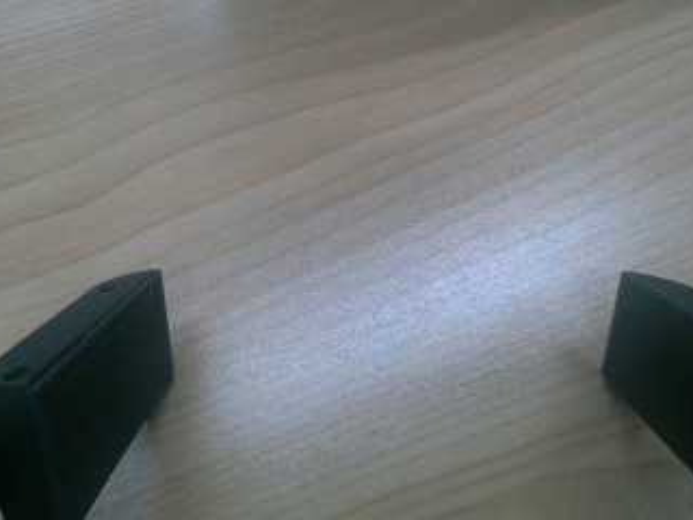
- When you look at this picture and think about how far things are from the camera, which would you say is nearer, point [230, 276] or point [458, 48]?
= point [230, 276]
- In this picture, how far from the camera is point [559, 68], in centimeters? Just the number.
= 17.9
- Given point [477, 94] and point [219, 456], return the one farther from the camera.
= point [477, 94]
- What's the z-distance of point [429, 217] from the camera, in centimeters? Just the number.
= 14.7
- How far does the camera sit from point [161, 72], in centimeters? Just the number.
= 18.0
